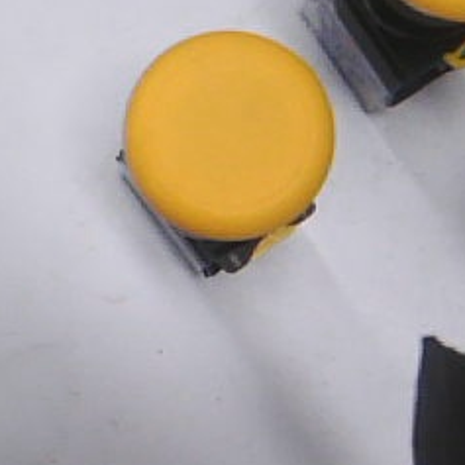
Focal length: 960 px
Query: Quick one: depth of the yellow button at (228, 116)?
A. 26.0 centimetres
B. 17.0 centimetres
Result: B.
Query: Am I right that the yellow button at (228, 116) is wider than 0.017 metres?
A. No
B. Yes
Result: B.
